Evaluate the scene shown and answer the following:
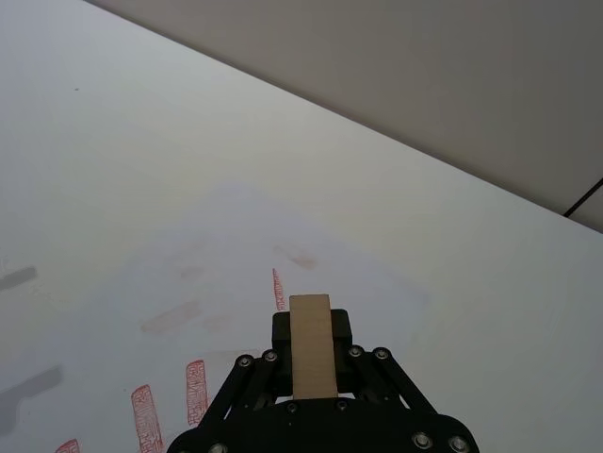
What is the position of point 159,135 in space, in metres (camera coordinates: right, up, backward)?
(-0.135, 0.090, -0.363)

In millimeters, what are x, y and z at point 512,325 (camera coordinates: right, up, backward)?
(158, -73, -271)

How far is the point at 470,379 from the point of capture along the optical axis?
0.249 metres

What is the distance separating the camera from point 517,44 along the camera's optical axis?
27.6 centimetres

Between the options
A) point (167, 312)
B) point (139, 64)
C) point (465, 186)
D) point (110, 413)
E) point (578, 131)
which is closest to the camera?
point (110, 413)

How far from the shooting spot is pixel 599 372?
0.255 m

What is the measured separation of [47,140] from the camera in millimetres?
350

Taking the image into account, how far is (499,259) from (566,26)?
172 mm

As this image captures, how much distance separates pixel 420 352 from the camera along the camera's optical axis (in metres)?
0.258

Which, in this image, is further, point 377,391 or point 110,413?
point 110,413

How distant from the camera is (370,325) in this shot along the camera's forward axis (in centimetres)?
26.6

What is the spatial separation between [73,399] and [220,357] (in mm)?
92

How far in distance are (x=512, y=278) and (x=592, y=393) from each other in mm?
88

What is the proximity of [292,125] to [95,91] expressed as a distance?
217 millimetres

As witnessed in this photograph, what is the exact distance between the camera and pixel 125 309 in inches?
10.39

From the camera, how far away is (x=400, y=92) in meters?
0.356

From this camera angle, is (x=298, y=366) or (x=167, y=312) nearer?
(x=298, y=366)

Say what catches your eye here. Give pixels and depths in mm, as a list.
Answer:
- stamp (311, 344): 150 mm
